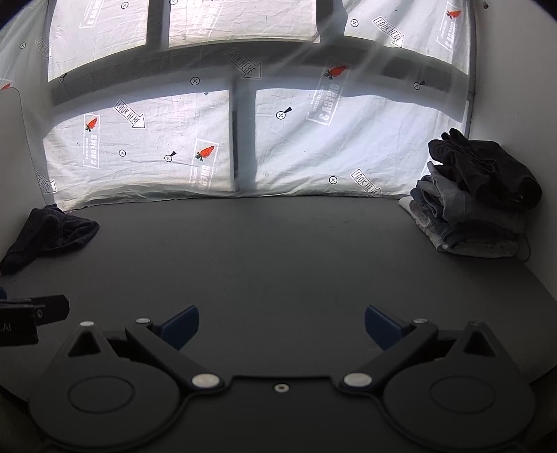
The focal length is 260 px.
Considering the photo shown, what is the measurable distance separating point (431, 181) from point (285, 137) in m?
0.467

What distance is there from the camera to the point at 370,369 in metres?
0.061

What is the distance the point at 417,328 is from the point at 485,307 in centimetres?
51.0

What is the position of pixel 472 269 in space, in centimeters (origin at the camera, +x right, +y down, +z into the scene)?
(47.6, 7.0, 52.4)

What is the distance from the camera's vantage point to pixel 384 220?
2.421 feet

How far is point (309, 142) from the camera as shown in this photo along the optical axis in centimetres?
79.4

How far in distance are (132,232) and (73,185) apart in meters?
0.495

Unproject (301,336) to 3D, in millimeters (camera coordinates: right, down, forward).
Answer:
(29, 146, 385)

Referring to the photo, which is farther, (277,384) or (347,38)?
(347,38)

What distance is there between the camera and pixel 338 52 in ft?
2.048

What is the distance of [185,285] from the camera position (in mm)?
476

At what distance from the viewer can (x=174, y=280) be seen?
48.5 cm

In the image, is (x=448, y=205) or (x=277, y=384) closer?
(x=277, y=384)

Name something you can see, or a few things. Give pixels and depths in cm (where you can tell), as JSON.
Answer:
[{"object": "table", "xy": [278, 251], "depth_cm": 58.8}, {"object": "white wall", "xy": [515, 87]}]

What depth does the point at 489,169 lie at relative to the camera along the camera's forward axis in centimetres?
45.0

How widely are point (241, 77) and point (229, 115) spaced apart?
0.426ft

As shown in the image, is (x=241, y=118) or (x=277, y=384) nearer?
(x=277, y=384)

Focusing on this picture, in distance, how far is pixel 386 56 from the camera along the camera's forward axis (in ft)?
2.045
